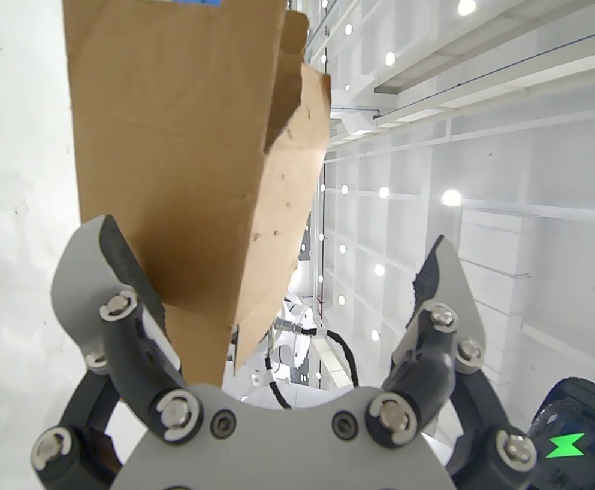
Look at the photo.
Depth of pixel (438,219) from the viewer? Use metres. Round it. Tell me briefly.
Roughly 4.3 m from the viewpoint.

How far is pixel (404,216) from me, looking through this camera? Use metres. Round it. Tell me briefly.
It's roughly 4.9 m from the lens.

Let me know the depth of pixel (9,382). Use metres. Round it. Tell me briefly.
Maybe 0.3 m.

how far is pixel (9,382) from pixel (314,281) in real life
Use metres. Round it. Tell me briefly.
About 7.3 m apart.

